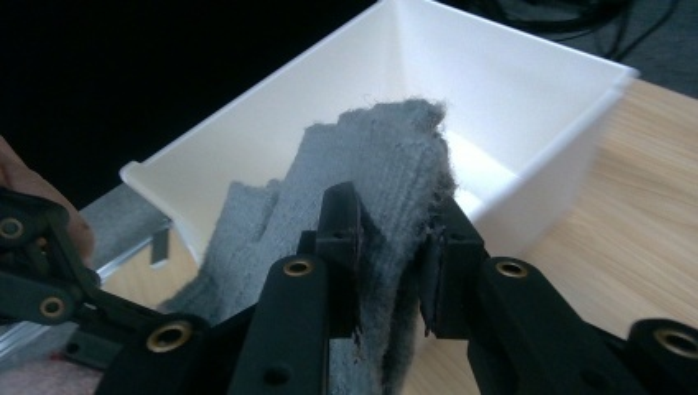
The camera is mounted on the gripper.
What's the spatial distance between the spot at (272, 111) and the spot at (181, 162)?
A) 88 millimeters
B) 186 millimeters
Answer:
A
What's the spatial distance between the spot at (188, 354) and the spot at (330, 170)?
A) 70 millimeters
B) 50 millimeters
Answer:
A
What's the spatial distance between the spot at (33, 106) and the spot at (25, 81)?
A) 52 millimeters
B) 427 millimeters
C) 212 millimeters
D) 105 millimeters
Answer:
A
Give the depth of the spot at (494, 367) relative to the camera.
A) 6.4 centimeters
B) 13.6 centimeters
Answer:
A
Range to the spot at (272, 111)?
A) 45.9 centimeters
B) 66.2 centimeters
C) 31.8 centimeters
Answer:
C
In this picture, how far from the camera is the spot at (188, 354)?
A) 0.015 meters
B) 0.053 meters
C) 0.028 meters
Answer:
B
